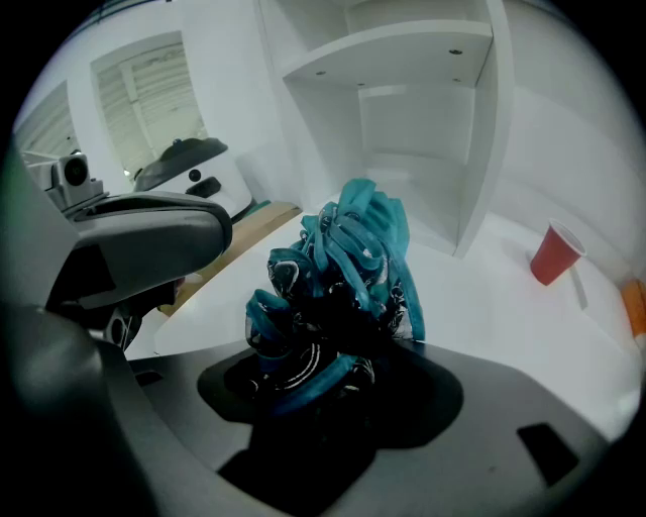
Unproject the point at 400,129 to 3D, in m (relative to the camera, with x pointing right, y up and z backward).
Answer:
(0.182, 0.321, -0.283)

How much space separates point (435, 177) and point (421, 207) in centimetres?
13.1

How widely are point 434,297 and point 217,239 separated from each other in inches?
7.90

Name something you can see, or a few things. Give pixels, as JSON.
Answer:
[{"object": "umbrella", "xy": [348, 274]}]

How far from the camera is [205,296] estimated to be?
19.9cm

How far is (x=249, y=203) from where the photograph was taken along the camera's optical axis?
73.6 centimetres

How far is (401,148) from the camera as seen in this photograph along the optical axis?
31.4 cm

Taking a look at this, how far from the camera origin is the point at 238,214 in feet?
2.261

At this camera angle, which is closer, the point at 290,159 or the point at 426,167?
the point at 426,167

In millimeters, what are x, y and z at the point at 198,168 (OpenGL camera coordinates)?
(-545, 398, -480)

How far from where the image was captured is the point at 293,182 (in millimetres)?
673

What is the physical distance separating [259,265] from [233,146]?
3.529 feet

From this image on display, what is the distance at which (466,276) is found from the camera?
0.517 ft

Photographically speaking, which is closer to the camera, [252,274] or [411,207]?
[252,274]

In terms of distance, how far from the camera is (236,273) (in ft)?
0.732

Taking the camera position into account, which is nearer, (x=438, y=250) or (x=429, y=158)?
(x=438, y=250)

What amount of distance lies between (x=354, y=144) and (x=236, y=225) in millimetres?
519

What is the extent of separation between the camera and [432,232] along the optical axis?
214 millimetres
